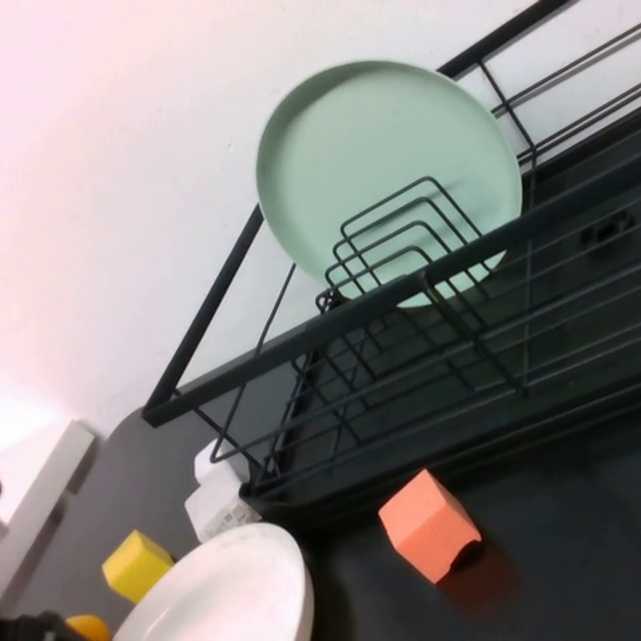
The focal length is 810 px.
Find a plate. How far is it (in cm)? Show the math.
Position in the image: (366, 130)
Endpoints: (268, 224), (485, 109)
Size in pixels = √((485 − 268)² + (224 − 109)²) = 246 px
Physical size ≈ 18.4 cm
Depth = focal length × physical size ÷ size in pixels = 810 × 18.4 ÷ 246 = 60.6 cm
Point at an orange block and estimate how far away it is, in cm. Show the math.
Position in the image: (429, 526)
Endpoints: (395, 494), (457, 556)
Size in pixels = √((457 − 395)² + (556 − 494)²) = 88 px
Physical size ≈ 5.1 cm
Depth = focal length × physical size ÷ size in pixels = 810 × 5.1 ÷ 88 = 46.9 cm
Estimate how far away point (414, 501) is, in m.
0.45
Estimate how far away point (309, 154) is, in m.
0.60
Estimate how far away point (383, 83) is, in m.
0.57
